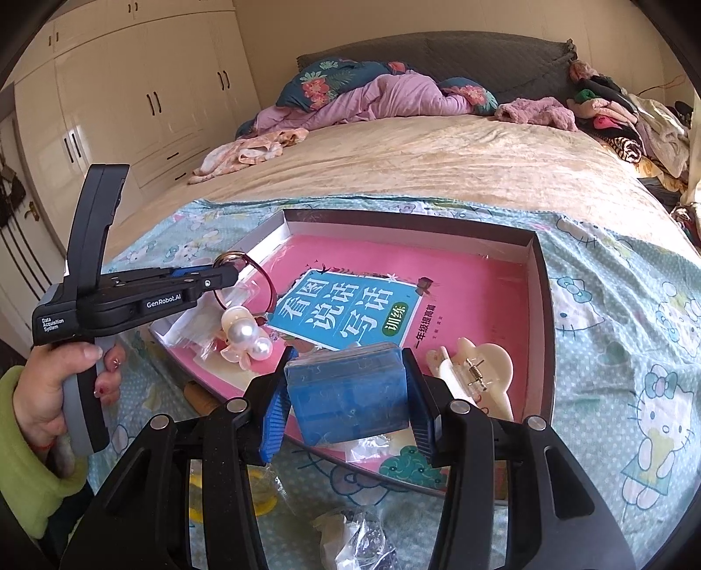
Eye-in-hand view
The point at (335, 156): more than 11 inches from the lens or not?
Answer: yep
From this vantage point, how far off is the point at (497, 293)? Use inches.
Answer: 8.1 inches
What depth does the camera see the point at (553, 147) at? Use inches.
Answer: 22.0 inches
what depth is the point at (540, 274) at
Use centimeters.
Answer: 17.3 centimeters
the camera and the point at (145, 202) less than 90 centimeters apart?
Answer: nope
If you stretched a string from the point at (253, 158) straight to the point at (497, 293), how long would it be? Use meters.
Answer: 0.965 meters
